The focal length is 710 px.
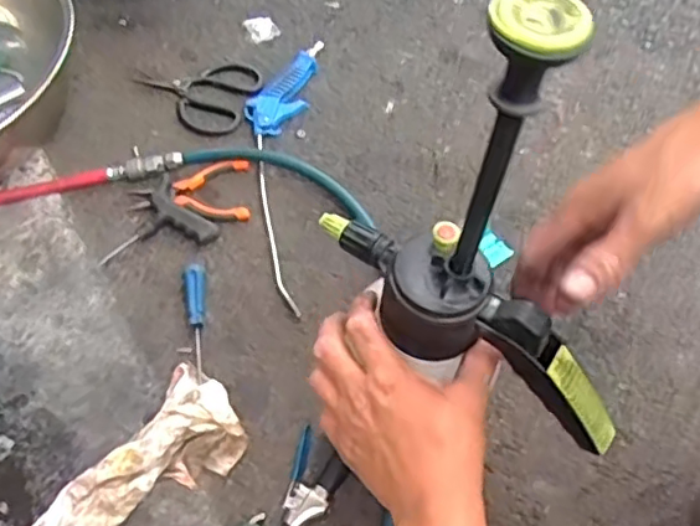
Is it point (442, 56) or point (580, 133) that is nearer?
point (580, 133)

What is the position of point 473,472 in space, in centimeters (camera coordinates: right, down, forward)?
(7.2, 12.3, 41.3)

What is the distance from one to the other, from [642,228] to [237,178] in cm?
56.0

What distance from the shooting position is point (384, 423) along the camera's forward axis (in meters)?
0.434

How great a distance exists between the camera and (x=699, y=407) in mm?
663

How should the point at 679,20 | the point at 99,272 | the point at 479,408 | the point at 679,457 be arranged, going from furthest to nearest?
the point at 679,20, the point at 99,272, the point at 679,457, the point at 479,408

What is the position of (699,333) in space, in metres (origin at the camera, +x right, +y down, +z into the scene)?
(0.348, 0.070, 0.702)

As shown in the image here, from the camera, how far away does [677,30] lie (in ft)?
2.982

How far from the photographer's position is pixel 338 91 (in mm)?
912

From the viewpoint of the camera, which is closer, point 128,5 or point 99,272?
point 99,272

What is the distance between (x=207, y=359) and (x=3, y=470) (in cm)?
22.2

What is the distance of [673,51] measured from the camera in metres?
0.886

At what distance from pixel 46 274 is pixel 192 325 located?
0.198 m

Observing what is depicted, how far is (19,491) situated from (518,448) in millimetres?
478

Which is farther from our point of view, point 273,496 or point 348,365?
point 273,496

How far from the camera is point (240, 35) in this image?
3.176ft

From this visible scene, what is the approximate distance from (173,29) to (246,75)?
0.158m

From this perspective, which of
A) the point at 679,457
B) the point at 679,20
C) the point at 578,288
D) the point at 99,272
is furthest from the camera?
the point at 679,20

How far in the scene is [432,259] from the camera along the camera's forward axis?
440mm

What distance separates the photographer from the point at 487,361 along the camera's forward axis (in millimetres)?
464

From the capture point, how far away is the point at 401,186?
0.828 meters

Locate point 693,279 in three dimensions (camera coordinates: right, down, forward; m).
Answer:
(0.354, 0.017, 0.728)

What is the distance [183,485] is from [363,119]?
1.578 feet
